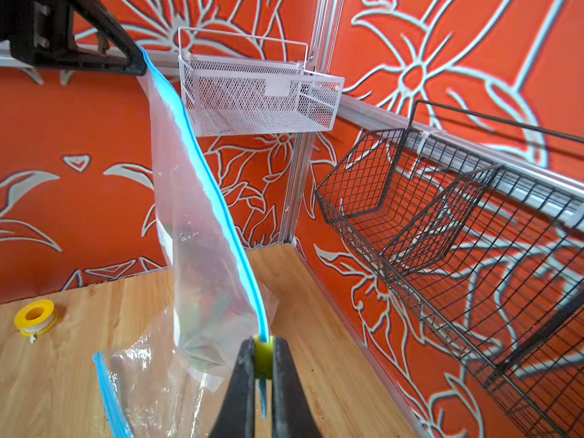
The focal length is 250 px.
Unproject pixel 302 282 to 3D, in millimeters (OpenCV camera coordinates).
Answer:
(22, 152, 645)

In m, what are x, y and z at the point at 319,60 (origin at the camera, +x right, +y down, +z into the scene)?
(0.058, -0.322, 0.538)

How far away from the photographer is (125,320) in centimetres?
47.1

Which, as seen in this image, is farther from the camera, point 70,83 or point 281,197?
point 281,197

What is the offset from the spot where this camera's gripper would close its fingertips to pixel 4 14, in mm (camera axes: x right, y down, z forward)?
(-183, -177, 45)

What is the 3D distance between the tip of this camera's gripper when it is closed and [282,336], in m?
0.46

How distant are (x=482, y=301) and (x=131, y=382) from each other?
554mm

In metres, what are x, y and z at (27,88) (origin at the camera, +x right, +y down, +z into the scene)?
(-0.421, -0.194, 0.340)

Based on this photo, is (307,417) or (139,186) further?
(139,186)

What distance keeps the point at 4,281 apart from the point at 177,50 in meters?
0.58

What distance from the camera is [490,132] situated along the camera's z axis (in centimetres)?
32.6

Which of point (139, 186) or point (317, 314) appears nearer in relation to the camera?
point (139, 186)

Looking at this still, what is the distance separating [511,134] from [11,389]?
77.9 cm

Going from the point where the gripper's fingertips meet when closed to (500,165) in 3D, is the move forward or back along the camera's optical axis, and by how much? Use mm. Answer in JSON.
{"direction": "forward", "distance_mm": 206}

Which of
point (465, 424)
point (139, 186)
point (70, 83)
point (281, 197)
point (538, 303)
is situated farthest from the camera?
point (281, 197)

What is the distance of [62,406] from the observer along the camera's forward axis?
13.71 inches

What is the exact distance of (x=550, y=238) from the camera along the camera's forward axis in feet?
1.00

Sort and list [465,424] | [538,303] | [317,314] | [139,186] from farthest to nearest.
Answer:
1. [317,314]
2. [139,186]
3. [465,424]
4. [538,303]

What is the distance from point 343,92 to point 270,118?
0.20 metres

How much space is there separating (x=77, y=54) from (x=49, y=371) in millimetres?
478

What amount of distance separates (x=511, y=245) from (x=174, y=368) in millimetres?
535

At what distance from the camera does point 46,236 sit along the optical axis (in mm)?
462

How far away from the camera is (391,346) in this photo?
50.6 cm

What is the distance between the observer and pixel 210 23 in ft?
1.37

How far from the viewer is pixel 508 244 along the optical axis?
336mm

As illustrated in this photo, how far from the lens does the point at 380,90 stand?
446 millimetres

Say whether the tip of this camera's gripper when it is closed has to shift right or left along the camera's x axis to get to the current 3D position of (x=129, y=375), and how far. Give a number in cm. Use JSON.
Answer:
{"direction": "left", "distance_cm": 27.3}
